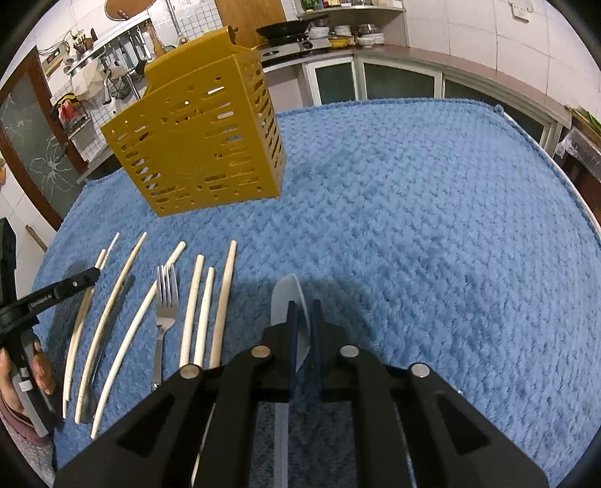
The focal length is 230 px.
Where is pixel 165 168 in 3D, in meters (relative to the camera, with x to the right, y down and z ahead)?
(-0.126, -0.073, 0.180)

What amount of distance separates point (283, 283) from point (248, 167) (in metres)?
0.104

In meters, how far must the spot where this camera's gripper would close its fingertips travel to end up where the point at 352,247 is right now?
0.058

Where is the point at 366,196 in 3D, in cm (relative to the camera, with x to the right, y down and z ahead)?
(5.5, -4.3, 18.6)

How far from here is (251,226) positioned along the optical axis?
7.48 inches

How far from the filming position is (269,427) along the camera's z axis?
0.097m

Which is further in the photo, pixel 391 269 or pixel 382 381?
pixel 391 269

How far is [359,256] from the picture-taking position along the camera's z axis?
0.154 metres

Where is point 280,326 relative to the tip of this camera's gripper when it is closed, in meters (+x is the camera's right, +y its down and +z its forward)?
(-0.010, -0.001, -0.030)

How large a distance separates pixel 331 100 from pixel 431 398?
4.408 feet

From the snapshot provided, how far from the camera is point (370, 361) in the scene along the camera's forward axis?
2.84 inches

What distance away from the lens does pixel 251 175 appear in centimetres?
18.9

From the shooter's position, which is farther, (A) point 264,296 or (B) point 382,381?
(A) point 264,296

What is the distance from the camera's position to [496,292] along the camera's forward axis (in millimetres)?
113

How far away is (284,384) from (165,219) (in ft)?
0.752

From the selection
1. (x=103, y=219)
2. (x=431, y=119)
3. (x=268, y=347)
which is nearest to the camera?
(x=268, y=347)

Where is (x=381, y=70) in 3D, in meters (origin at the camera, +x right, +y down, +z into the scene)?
(0.400, -0.882, 0.852)

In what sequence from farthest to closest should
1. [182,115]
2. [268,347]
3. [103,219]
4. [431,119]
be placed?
[103,219], [431,119], [182,115], [268,347]

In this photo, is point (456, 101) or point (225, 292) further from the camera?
point (456, 101)

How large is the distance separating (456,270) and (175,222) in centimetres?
25.6

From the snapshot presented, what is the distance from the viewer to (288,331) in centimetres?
9.4

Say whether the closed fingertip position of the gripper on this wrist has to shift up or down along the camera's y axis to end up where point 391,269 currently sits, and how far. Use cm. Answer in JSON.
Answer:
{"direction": "up", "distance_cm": 2.2}

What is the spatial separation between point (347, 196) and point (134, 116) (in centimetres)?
19.9

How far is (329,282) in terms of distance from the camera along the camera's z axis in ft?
0.479

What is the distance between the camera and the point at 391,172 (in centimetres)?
20.0

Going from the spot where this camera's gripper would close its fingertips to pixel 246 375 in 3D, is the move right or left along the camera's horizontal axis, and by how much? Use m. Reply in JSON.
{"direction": "left", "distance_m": 0.019}

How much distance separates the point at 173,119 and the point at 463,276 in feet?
0.795
